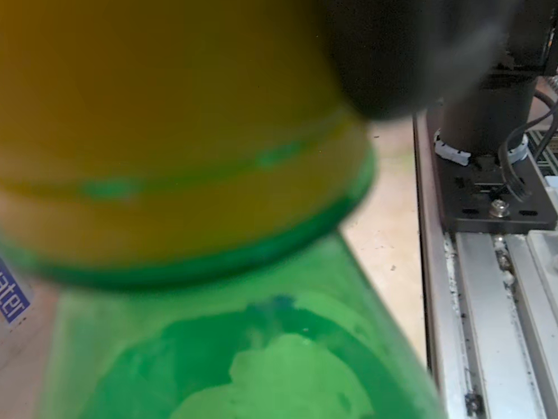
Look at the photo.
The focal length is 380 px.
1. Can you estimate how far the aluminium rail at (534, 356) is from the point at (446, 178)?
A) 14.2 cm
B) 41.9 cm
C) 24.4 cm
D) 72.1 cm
A
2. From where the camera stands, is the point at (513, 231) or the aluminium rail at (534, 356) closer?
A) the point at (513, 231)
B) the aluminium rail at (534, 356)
B
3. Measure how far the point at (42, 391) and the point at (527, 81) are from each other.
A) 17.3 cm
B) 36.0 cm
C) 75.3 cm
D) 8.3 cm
B
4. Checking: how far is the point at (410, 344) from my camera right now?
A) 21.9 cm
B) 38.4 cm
A
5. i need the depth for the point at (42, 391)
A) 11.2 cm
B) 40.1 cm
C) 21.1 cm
C
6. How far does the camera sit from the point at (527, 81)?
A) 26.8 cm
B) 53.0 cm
A
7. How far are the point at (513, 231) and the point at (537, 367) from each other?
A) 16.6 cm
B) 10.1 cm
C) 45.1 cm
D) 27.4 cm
B
